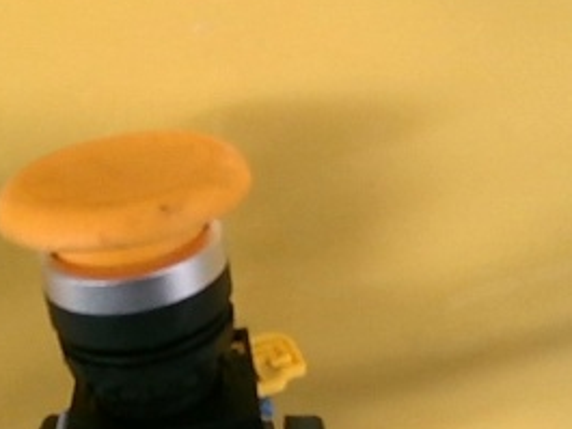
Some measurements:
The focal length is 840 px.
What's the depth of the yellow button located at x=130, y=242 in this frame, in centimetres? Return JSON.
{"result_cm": 11.8}
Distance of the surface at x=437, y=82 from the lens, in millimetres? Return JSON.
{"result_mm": 169}
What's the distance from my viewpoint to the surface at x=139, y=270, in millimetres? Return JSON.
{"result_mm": 121}
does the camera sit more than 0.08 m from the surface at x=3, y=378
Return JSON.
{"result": true}
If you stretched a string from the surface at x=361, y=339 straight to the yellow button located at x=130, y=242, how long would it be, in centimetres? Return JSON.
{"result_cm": 8.2}
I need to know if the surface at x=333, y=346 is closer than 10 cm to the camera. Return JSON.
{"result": false}
